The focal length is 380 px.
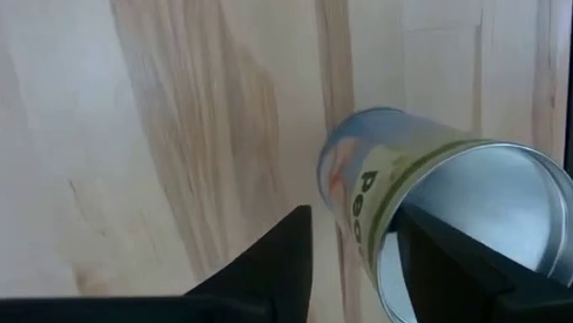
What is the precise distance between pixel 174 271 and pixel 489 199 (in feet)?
0.524

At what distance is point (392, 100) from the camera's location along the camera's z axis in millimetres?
200

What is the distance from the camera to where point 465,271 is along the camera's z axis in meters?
0.065

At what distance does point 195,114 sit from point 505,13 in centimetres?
17.4

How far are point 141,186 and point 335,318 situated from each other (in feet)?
0.434

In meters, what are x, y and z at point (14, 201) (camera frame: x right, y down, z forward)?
(-0.127, 0.019, 0.189)

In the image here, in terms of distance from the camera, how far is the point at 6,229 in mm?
191

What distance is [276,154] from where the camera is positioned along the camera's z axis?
198mm

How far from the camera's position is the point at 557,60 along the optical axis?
0.206 metres

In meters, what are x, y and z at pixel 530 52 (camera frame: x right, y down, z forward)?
(0.139, -0.062, 0.203)

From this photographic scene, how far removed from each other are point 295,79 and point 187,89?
0.052 meters

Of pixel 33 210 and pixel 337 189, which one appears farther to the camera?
pixel 33 210

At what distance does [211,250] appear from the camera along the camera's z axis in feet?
0.675

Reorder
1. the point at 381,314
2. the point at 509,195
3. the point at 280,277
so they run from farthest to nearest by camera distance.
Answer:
the point at 381,314, the point at 509,195, the point at 280,277

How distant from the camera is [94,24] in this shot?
6.91 inches

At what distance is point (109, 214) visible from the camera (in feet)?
0.641

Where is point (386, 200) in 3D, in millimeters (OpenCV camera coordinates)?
(29, 11, 109)

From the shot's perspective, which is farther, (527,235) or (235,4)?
(235,4)

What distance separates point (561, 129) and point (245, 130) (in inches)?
7.43

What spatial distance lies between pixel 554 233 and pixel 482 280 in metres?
0.079

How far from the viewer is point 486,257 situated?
69mm

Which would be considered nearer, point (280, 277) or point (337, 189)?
point (280, 277)

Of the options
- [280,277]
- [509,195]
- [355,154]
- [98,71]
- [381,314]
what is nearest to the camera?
[280,277]
